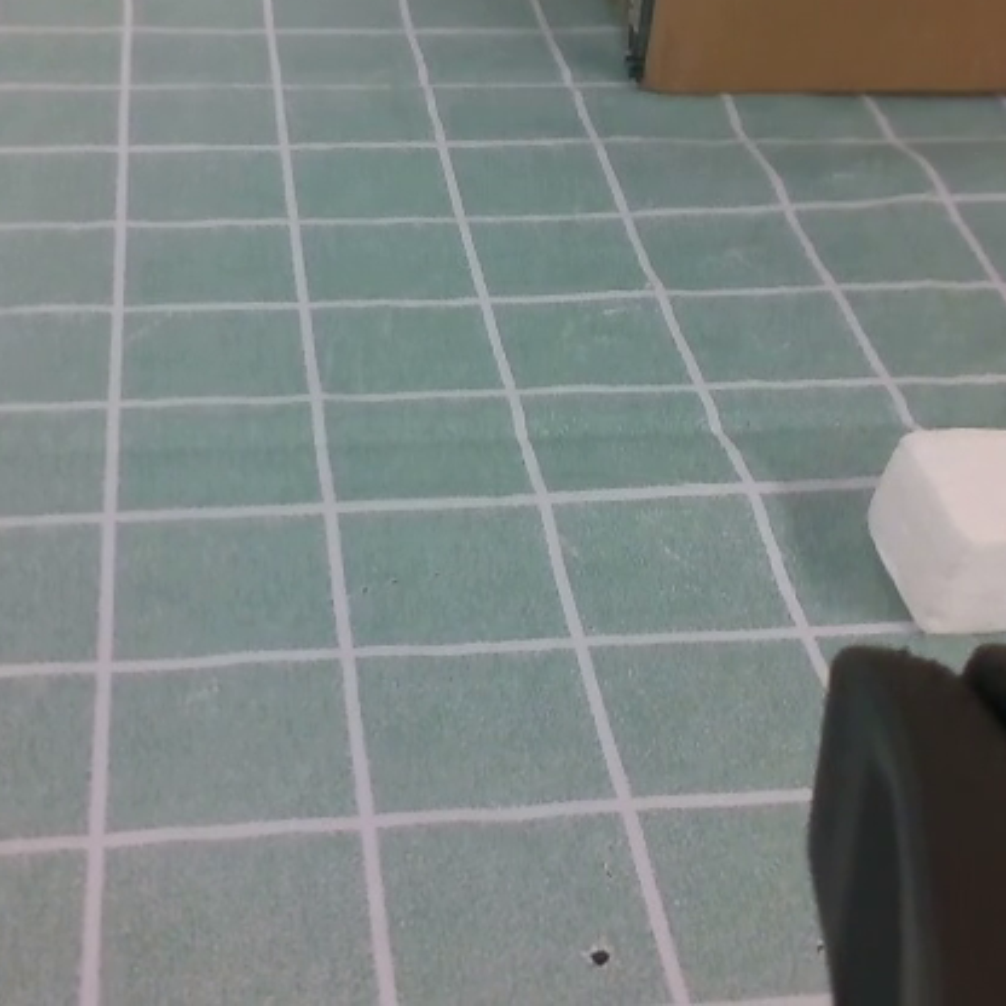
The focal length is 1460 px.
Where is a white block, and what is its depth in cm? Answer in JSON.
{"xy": [987, 530], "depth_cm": 28.9}
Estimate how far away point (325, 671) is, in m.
0.290
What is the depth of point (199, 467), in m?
0.333
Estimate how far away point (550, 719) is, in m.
0.284
